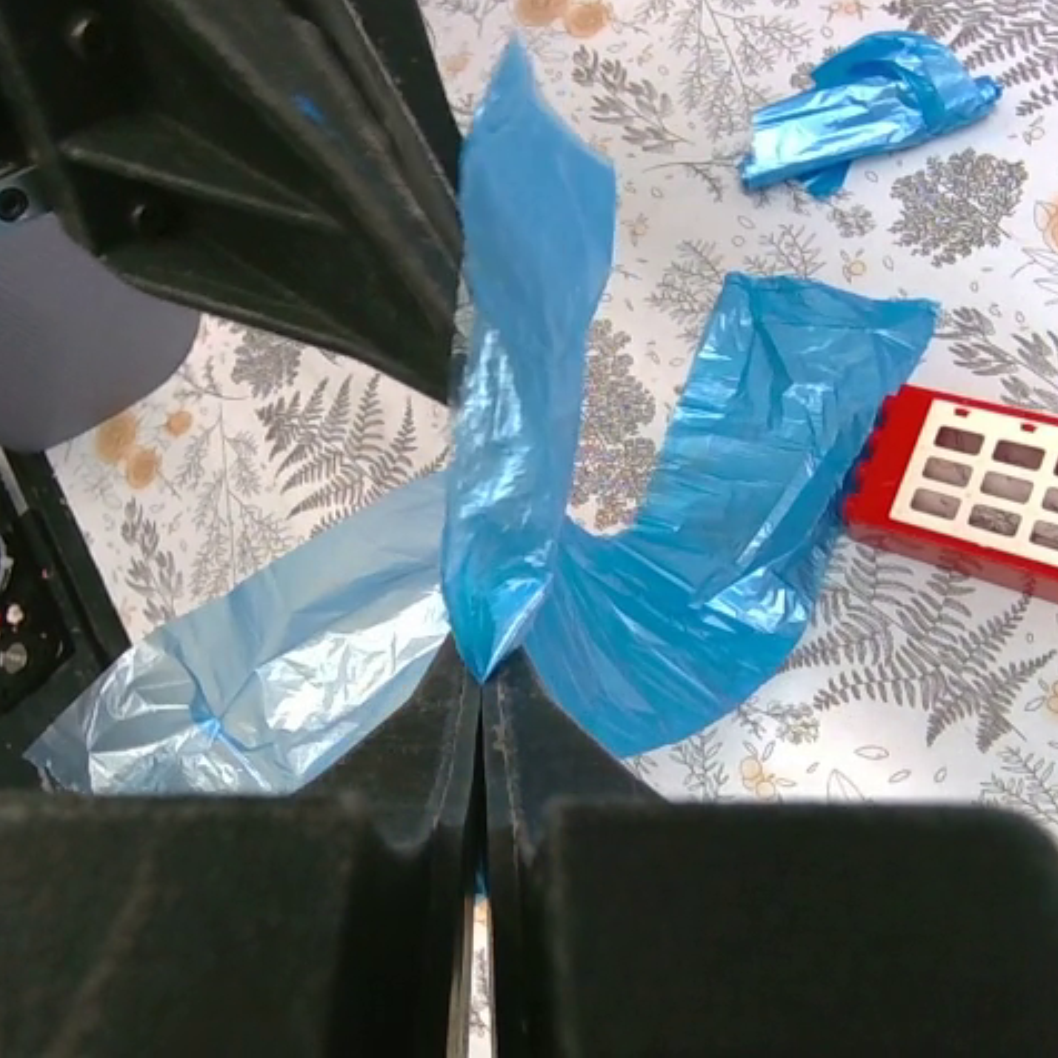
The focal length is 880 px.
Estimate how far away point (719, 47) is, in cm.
49.5
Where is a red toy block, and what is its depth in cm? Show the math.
Pixel: (1021, 501)
Edge pixels: (974, 574), (1024, 411)
Apparent span = √((1024 − 974)² + (574 − 411)²) = 170 px
True span ≈ 6.7 cm
Depth = focal length × true span / apparent span = 880 × 6.7 / 170 = 34.7 cm
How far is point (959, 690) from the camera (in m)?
0.353
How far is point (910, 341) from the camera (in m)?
0.399
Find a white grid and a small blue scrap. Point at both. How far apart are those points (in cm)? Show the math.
White grid: pixel (996, 430), depth ≈ 34.5 cm
Small blue scrap: pixel (887, 92), depth ≈ 41.6 cm
Gap across the image ≈ 17.1 cm
Depth gap = 41.6 − 34.5 = 7.1 cm
Straight-line distance = √(gap across the image² + depth gap²) = √(17.1² + 7.1²) = 18.5 cm
